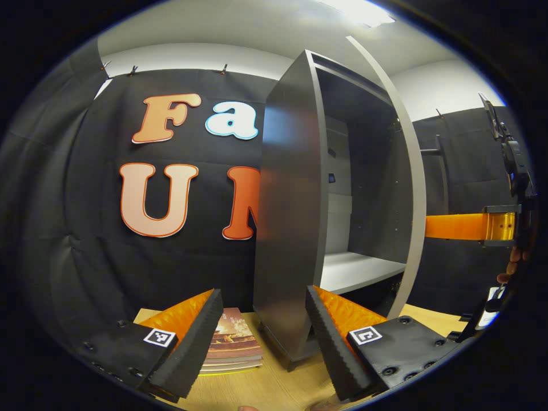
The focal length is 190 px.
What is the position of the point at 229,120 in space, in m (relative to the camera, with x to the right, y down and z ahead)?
(-0.190, -0.428, 0.706)

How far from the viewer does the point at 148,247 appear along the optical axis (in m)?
0.542

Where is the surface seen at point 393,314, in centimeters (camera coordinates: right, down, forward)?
(37.1, 36.6, 36.9)

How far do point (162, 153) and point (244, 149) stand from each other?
33.5cm

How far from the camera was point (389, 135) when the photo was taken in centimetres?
49.2

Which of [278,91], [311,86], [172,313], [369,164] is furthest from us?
[369,164]

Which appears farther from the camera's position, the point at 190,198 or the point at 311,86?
the point at 190,198

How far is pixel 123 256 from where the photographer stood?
0.502 meters

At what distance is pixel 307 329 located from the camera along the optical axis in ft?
0.838

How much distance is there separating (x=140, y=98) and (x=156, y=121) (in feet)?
0.712

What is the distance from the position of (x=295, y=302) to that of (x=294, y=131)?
0.395 metres

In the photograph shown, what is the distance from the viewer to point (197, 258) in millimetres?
604

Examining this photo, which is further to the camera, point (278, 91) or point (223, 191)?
point (223, 191)

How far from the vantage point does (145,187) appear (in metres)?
0.553

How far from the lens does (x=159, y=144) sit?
1.913 feet

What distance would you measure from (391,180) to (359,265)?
316 millimetres

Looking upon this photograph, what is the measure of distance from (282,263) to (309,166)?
233 mm

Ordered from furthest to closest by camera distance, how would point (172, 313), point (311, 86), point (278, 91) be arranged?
point (278, 91) > point (311, 86) > point (172, 313)

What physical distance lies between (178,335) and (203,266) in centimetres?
61.2

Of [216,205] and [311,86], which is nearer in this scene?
[311,86]

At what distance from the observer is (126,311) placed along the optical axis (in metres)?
0.476

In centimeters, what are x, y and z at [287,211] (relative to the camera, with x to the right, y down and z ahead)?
(2.9, 1.4, 37.6)

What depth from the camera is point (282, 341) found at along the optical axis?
12.47 inches
